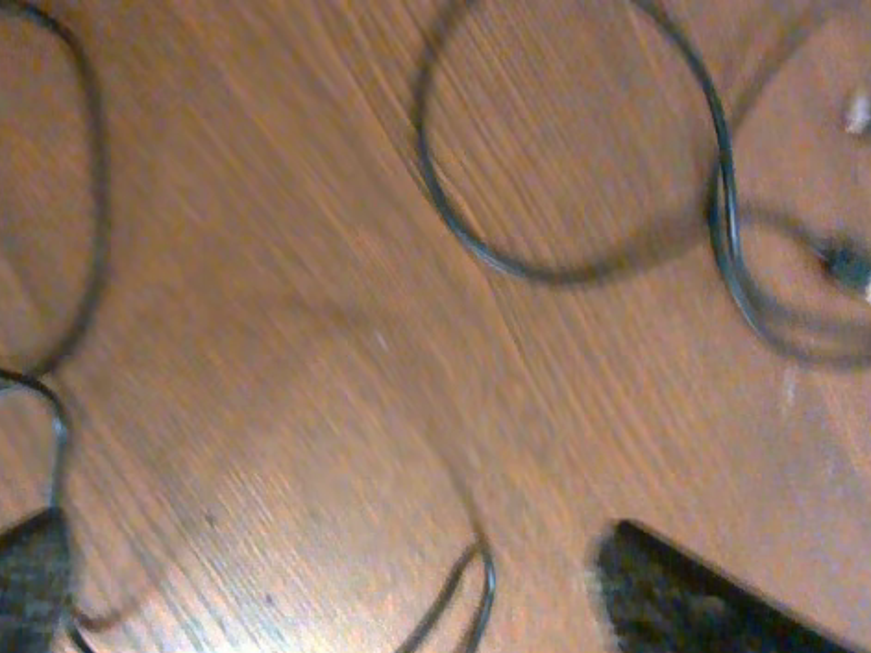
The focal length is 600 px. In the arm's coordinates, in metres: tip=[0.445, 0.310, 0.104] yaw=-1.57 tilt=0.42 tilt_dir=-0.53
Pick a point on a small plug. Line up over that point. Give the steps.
Small plug: pixel (862, 271)
Spot straight below the gripper: (274, 401)
Gap right in the image ~ 0.244 m
Gap up in the image ~ 0.048 m
Image right, in the arm's axes = (cos(yaw), sin(yaw)) = (cos(-1.57), sin(-1.57)) = (0.001, -1.000)
Image up, in the arm's axes = (-sin(yaw), cos(yaw)) = (1.000, 0.001)
Move = gap right * image right + gap up * image up = 0.244 * (0.001, -1.000) + 0.048 * (1.000, 0.001) = (0.048, -0.244) m
New position = tip + move = (0.445, 0.310) + (0.048, -0.244) = (0.493, 0.066) m
Distance to move = sqrt(0.048**2 + (-0.244)**2) = 0.249 m
Lined up to begin with (within 0.02 m)? 0.249 >= 0.02, so no
